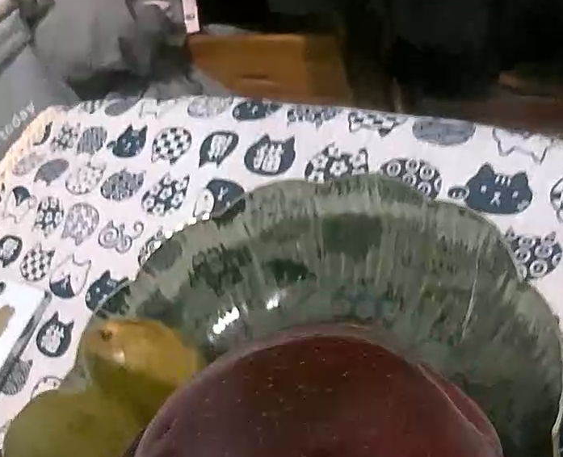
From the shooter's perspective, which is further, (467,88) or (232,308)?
(467,88)

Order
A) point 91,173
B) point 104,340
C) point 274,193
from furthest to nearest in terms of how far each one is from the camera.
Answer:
1. point 91,173
2. point 274,193
3. point 104,340

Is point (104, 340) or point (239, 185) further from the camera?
point (239, 185)

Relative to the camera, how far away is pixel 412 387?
0.082 meters

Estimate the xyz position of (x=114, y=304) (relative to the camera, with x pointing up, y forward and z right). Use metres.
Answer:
(-0.041, 0.270, -0.096)

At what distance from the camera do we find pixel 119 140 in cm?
43.0

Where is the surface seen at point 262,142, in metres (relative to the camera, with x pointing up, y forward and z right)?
(0.060, 0.346, -0.013)

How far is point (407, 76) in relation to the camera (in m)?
0.759

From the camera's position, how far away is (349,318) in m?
0.257

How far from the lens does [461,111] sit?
0.687 meters

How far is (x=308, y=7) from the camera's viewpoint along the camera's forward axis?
562 millimetres

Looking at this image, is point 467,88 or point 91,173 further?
point 467,88

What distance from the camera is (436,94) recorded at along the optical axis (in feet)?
2.342

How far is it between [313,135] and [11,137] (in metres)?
0.381

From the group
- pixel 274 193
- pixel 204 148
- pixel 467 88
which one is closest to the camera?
pixel 274 193

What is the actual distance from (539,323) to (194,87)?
82.2 cm

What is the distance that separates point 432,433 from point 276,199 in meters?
0.209

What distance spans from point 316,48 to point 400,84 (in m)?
0.160

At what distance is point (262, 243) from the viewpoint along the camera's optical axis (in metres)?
0.309

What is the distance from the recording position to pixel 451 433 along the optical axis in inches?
3.10

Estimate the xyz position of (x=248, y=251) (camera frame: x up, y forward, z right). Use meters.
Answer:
(-0.014, 0.310, -0.021)

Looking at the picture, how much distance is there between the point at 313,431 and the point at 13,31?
22.83 inches
